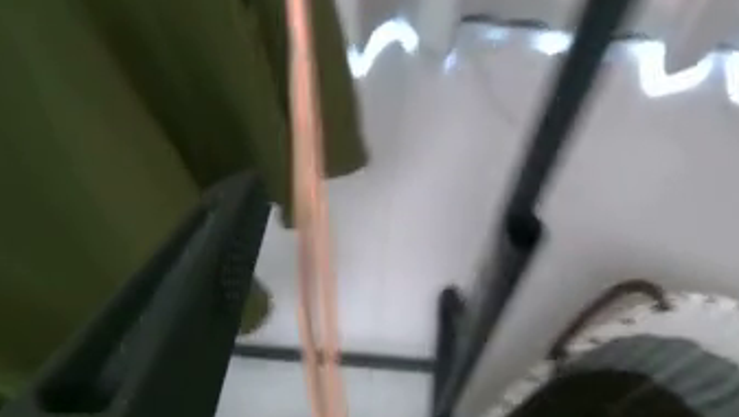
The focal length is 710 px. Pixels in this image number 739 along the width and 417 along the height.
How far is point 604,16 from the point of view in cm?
27.5

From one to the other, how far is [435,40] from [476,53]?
93 mm

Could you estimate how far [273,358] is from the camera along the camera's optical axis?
1139mm

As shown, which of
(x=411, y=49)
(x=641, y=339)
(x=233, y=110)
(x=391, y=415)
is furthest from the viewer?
(x=411, y=49)

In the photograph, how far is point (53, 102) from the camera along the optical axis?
1.291 feet

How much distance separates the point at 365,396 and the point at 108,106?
779 mm

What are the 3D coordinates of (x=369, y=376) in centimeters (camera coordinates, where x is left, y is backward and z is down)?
(-0.4, -112.5, 26.3)

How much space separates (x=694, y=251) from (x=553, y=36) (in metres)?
0.497

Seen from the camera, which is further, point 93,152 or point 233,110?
point 233,110

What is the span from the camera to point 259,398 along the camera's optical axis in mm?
1117

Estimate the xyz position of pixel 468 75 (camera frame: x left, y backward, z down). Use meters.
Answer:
(-0.191, -1.345, -0.254)

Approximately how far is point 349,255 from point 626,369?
49.1 cm

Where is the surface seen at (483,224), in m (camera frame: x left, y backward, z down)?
(-0.201, -1.227, 0.028)

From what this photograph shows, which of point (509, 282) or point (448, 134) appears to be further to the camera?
point (448, 134)

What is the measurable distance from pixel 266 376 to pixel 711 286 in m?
0.773

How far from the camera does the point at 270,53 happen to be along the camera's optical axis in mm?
540

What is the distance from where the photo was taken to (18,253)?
1.416ft

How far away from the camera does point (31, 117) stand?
38.8cm

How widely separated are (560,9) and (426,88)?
29.7 cm

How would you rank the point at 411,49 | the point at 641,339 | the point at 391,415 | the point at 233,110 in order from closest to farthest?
the point at 233,110
the point at 641,339
the point at 391,415
the point at 411,49

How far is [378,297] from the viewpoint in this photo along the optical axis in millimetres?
1181

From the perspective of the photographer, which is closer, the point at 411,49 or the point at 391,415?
the point at 391,415

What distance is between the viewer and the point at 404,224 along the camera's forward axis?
1232mm
